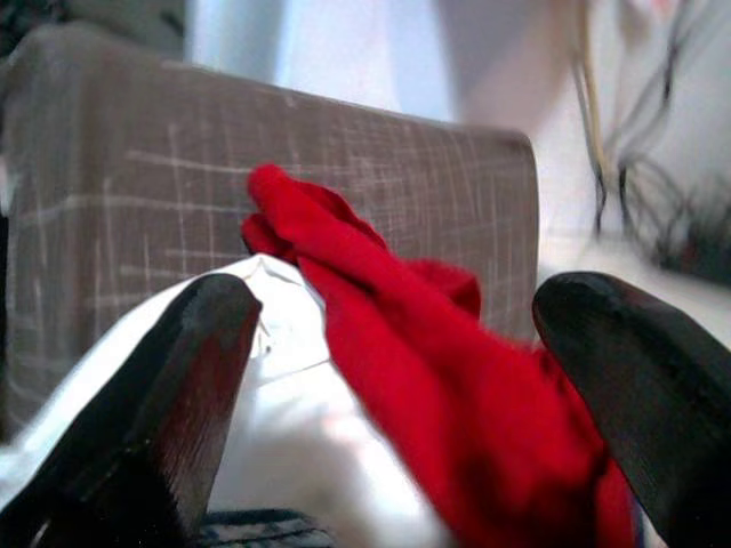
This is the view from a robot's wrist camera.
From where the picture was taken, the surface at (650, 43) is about 476 mm away.
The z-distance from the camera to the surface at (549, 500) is 153 mm.
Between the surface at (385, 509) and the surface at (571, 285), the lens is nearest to the surface at (571, 285).
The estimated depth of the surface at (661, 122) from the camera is 499 mm.
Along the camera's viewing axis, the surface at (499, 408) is 171 mm out.
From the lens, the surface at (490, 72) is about 364 mm away.
